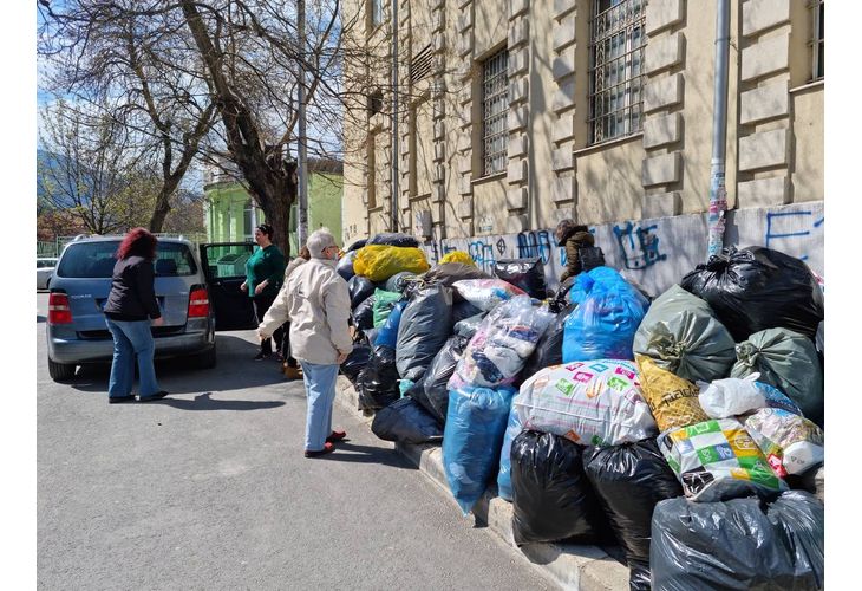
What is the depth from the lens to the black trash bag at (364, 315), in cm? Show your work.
Edge pixels: (368, 296), (367, 329)
Physical size across the line of sight ≈ 34.6 cm
Size in the image = sqrt((368 - 367)^2 + (329 - 296)^2) = 33 px
Focal length ≈ 640 px
Depth = focal length * physical size / size in the image = 640 * 34.6 / 33 = 671.0 cm
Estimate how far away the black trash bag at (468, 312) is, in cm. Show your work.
Edge pixels: (452, 322), (481, 310)
Physical size across the line of sight ≈ 26.0 cm
Size in the image = sqrt((481 - 452)^2 + (322 - 310)^2) = 31 px
Depth = focal length * physical size / size in the image = 640 * 26.0 / 31 = 536.8 cm
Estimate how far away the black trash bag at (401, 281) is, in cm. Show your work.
Edge pixels: (383, 287), (416, 273)
Physical size across the line of sight ≈ 37.7 cm
Size in the image = sqrt((416 - 383)^2 + (287 - 273)^2) = 36 px
Depth = focal length * physical size / size in the image = 640 * 37.7 / 36 = 670.2 cm
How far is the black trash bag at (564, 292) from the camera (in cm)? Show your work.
Edge pixels: (573, 275), (560, 309)
Physical size across the line of sight ≈ 26.0 cm
Size in the image = sqrt((573 - 560)^2 + (309 - 275)^2) = 36 px
Depth = focal length * physical size / size in the image = 640 * 26.0 / 36 = 462.2 cm
